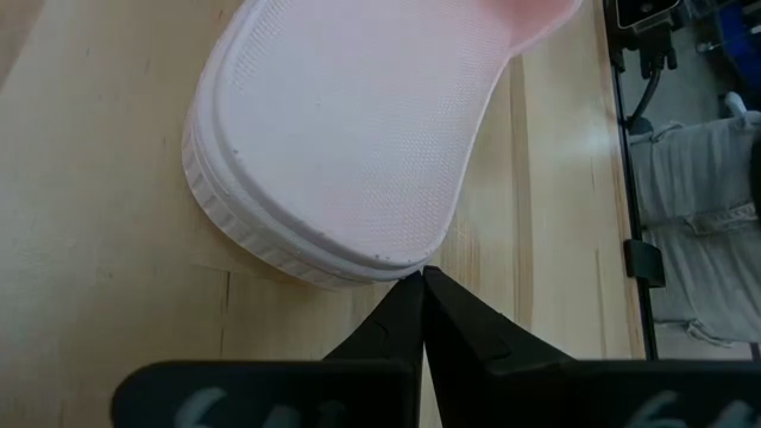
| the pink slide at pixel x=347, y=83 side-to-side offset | Left: 2 cm. |
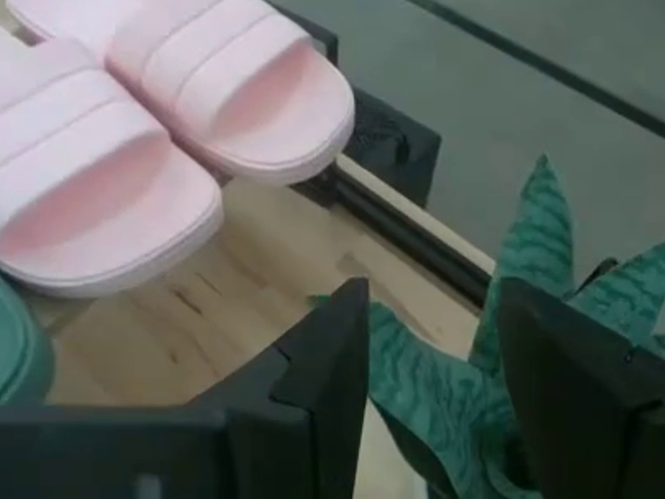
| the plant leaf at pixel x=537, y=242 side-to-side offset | Right: 6 cm. |
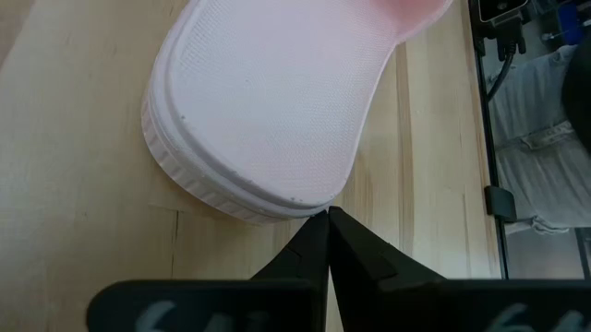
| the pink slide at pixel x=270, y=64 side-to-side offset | Left: 2 cm. |
